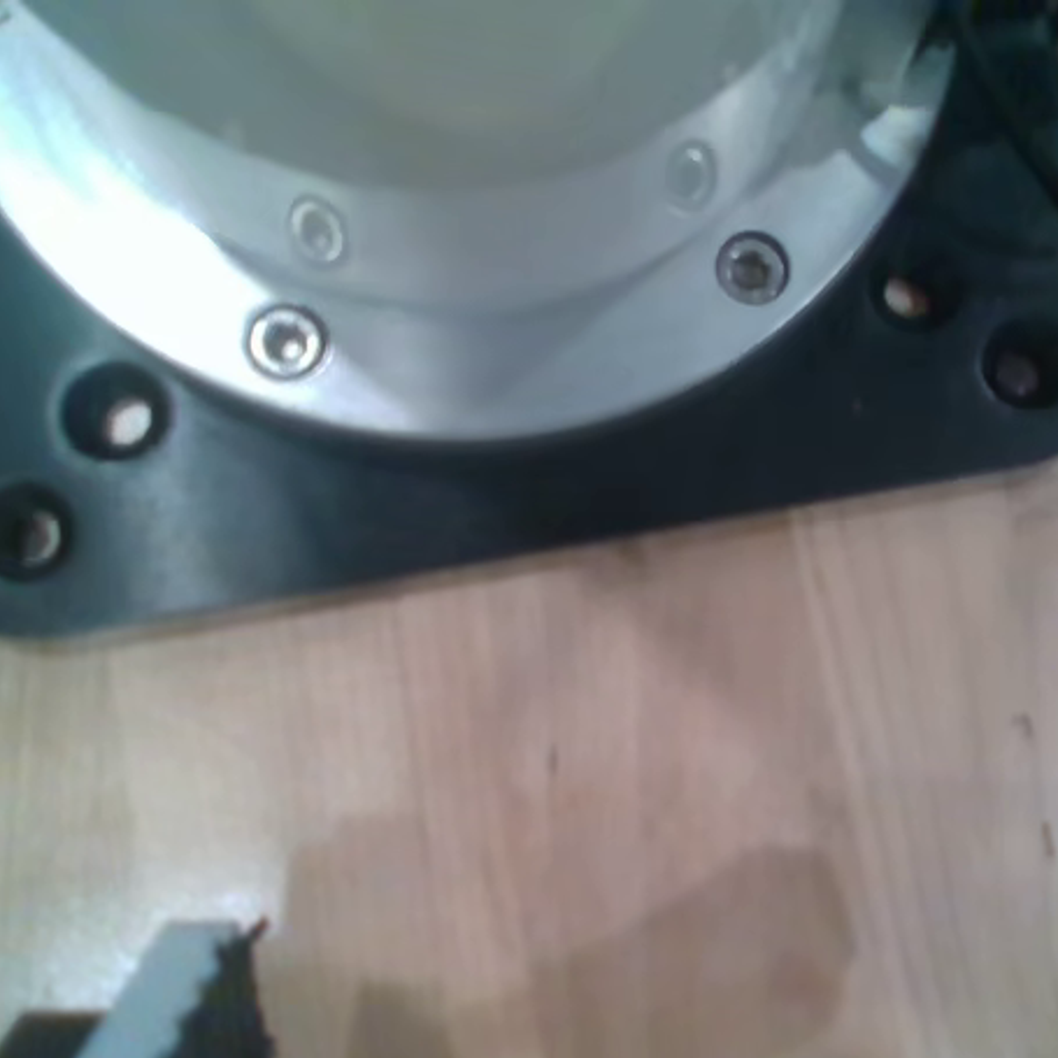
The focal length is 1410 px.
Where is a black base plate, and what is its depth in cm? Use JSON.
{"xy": [245, 510], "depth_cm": 17.2}
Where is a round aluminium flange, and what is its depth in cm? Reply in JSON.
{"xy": [498, 242], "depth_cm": 11.5}
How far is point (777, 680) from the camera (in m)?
0.180
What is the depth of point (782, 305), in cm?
16.2
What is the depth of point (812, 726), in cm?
17.9
